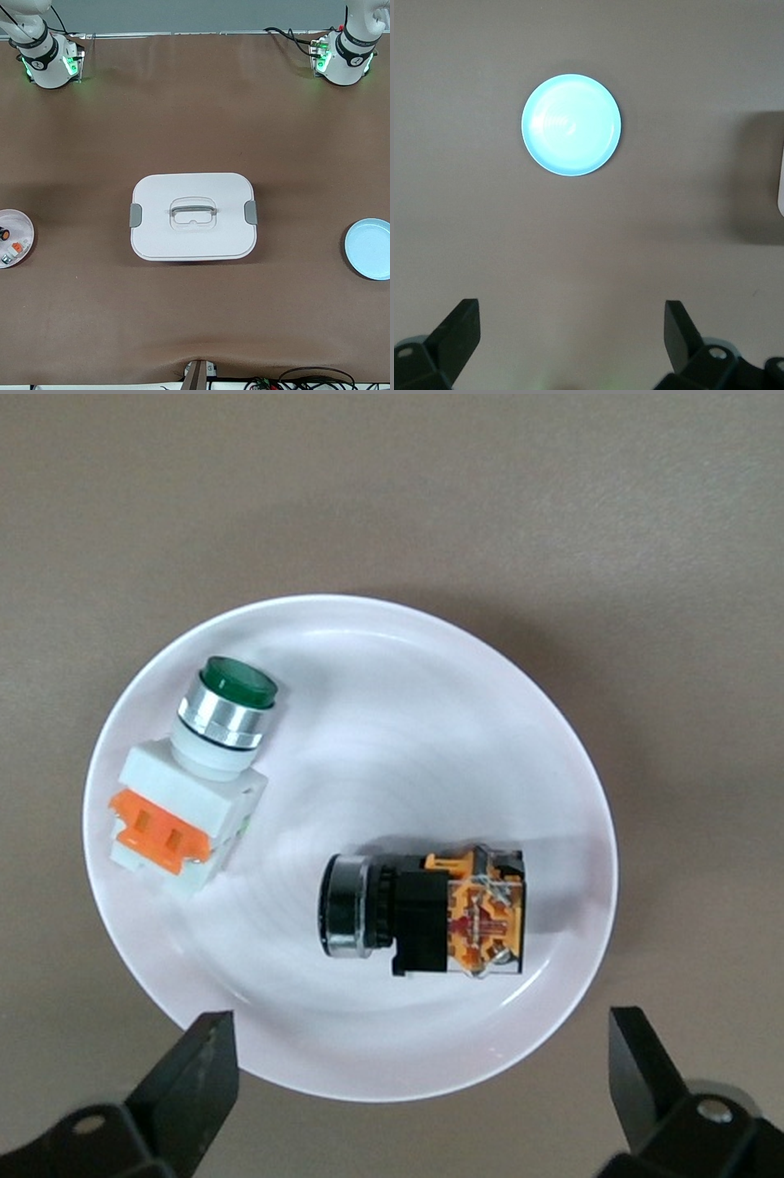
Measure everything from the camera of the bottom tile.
Input: Along the gripper's axis, how far is the pink plate at pixel (x=557, y=746) ahead of the jaws?
1. 4.9 centimetres
2. 2.3 centimetres
Output: 1
Input: Does the ray from the fingers go within 4 centimetres of the pink plate at pixel (x=557, y=746)?
1. Yes
2. No
Output: 2
